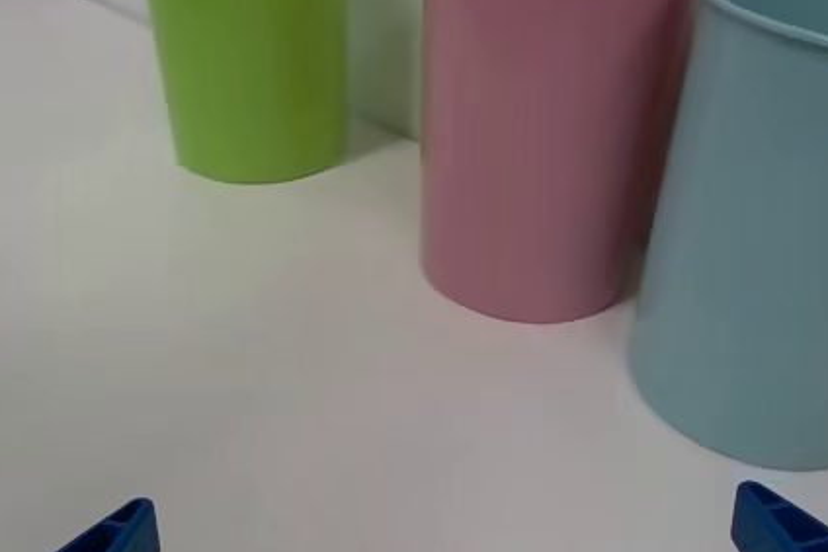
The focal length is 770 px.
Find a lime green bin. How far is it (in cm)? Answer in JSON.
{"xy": [243, 12], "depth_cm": 54.4}
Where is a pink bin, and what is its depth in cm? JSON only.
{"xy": [545, 106], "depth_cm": 40.6}
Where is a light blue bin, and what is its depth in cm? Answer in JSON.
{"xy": [811, 215], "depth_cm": 31.2}
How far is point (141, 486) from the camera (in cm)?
37.2
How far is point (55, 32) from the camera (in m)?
0.904
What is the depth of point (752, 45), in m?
0.299
